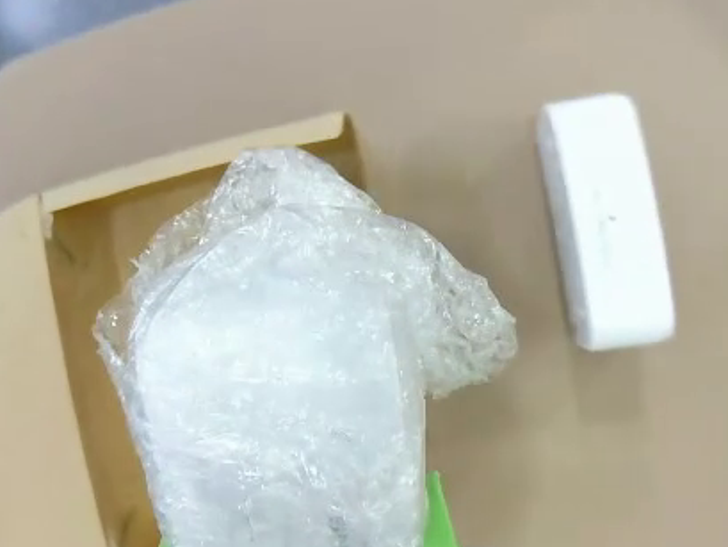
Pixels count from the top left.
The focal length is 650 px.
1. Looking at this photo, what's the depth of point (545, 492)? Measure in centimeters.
Approximately 39.3 cm.
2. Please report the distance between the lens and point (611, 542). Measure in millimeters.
Depth: 388 mm.
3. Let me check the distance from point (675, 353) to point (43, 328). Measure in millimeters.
I get 391 mm.
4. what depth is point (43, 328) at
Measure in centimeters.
I'd estimate 33.9 cm.
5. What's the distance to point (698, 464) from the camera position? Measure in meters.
It's 0.384 m away.
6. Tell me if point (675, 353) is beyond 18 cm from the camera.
yes
